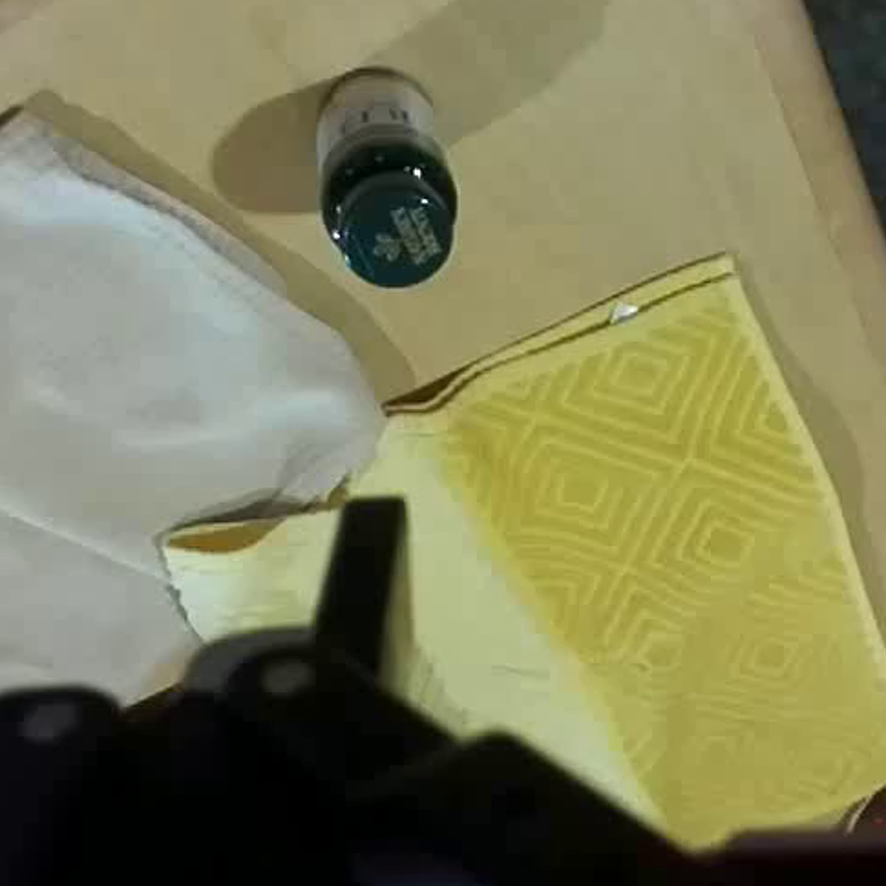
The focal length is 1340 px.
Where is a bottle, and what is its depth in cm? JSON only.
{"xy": [386, 189], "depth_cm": 45.9}
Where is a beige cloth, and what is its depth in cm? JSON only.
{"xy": [70, 393], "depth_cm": 59.3}
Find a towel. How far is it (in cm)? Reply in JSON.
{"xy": [638, 627], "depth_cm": 71.4}
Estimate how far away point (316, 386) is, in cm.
59.1
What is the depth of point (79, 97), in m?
0.531
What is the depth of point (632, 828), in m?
0.090
